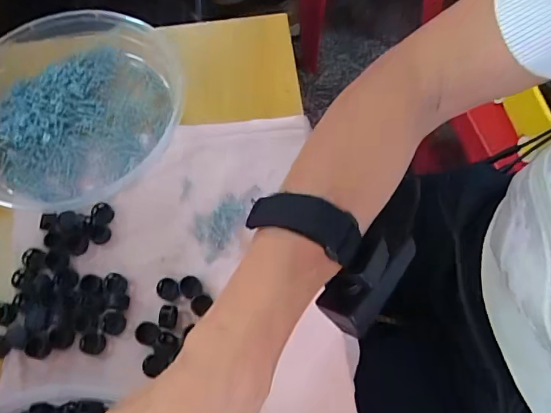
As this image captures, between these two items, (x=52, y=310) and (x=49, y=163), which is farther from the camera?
(x=49, y=163)

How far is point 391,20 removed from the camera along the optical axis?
1.145 meters

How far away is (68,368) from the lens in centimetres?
31.7

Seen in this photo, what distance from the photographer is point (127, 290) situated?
0.344 m

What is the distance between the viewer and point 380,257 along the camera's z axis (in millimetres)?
268

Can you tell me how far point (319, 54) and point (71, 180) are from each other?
87.5 cm

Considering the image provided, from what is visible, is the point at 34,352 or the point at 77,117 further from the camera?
the point at 77,117

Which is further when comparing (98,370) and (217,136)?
(217,136)

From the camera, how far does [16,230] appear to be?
0.360 m

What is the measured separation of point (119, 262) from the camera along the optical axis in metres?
0.352

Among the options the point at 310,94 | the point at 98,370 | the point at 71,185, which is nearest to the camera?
the point at 98,370

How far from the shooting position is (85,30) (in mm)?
422

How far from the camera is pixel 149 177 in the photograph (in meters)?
0.376

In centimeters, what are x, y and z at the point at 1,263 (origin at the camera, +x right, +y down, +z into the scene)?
(-22.4, 4.7, 35.0)

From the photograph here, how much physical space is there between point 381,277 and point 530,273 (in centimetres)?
11.6

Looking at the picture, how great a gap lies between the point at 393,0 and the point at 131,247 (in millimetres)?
1002

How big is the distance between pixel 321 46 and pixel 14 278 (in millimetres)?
960

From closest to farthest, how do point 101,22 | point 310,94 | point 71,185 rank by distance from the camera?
point 71,185, point 101,22, point 310,94

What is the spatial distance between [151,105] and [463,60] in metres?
0.266

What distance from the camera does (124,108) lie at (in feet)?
1.319

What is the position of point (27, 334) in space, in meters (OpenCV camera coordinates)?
(-0.188, 0.097, 0.324)

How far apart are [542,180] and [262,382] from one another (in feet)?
0.709

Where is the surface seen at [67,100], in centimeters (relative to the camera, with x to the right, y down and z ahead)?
(-19.1, -9.7, 39.4)
